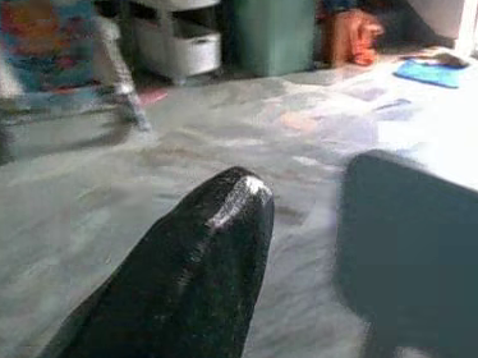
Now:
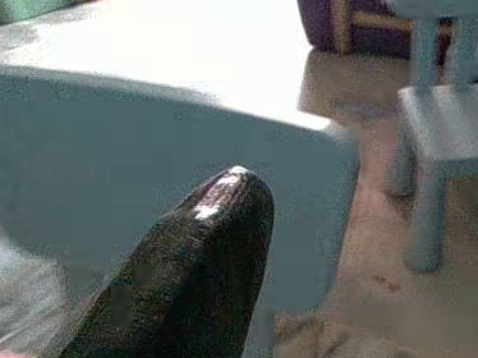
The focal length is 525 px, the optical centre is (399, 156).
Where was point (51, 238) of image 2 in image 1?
[378, 301]
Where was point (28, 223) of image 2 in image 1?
[364, 283]
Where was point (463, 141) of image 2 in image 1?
out of view
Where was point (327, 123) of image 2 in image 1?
out of view
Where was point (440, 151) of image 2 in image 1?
out of view
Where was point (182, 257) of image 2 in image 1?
on the gripper
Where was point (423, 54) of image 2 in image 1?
out of view
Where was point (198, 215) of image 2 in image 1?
on the gripper
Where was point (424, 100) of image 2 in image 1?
out of view
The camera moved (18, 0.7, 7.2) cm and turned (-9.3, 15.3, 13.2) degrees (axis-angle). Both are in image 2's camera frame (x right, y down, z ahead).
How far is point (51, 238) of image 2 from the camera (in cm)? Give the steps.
Match in image 1: (378, 301)
Lens distortion: small
With the camera's turn undone = (378, 301) rotated by (9.3, -15.3, -13.2) degrees = (262, 234)
Parallax in x = 262 - 51 = 211 px
Pixels from centre = 262 - 399 = -137 px
Depth = (focal length × move right - pixels from centre × move ahead) / parallax = (525 × 18 - (-137) × 7.2) / 211 = (9450 - (-986.4)) / 211 = 10436.4 / 211 = 49.5 cm
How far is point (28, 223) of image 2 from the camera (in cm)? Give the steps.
Match in image 1: (364, 283)
Lens distortion: small
With the camera's turn undone = (364, 283) rotated by (9.3, -15.3, -13.2) degrees = (243, 221)
Parallax in x = 243 - 28 = 215 px
Pixels from centre = 243 - 399 = -156 px
Depth = (focal length × move right - pixels from centre × move ahead) / parallax = (525 × 18 - (-156) × 7.2) / 215 = (9450 - (-1123.2)) / 215 = 10573.2 / 215 = 49.2 cm
